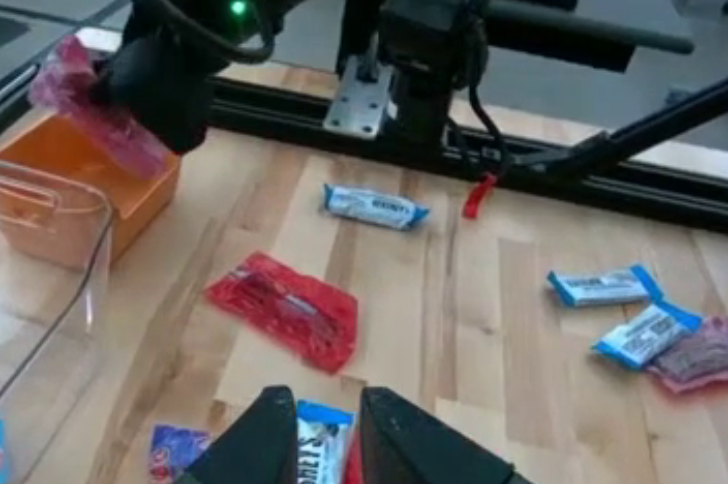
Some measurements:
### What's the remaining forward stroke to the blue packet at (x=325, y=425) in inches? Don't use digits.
nine inches

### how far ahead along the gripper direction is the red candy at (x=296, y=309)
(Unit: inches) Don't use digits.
thirteen inches

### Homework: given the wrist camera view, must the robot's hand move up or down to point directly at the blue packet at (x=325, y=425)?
down

